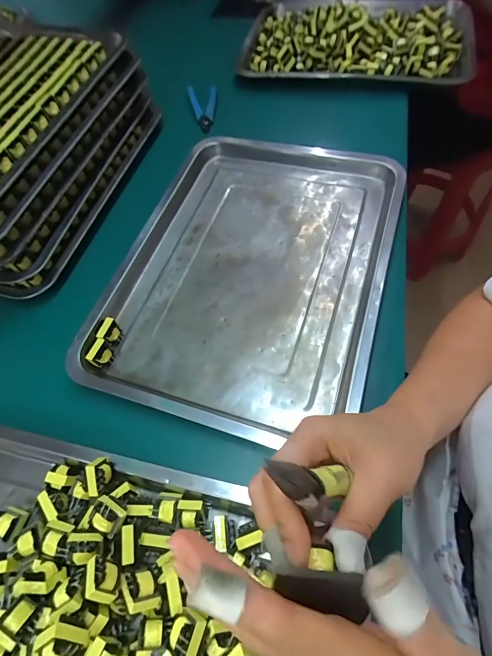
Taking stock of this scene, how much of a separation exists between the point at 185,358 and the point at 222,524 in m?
0.159

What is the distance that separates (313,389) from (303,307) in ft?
0.304

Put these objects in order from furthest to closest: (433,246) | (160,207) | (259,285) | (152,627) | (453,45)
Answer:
(433,246) → (453,45) → (160,207) → (259,285) → (152,627)

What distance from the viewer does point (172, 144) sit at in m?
0.597

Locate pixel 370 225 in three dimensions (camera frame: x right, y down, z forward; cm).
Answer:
(14.9, -12.3, 41.7)

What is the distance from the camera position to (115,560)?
0.244 m

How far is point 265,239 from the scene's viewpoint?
43.5 cm

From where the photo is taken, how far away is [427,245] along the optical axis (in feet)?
3.895

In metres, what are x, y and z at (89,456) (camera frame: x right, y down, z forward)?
(-0.135, 0.110, 0.300)

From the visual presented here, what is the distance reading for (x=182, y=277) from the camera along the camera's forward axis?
0.412 m

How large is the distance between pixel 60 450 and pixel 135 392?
7.8 centimetres

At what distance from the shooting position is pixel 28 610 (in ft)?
0.754

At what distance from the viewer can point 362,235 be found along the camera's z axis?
16.41 inches

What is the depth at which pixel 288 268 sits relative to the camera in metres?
0.404

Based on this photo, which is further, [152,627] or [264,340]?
[264,340]

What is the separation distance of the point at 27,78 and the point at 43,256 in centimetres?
24.1

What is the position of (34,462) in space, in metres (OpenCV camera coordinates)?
(-0.193, 0.122, 0.318)

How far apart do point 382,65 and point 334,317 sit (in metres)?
0.454

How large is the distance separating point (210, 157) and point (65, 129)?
0.189m

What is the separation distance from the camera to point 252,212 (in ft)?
1.506

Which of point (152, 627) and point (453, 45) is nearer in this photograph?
point (152, 627)

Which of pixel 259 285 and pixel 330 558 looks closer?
pixel 330 558

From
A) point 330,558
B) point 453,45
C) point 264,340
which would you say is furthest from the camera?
point 453,45
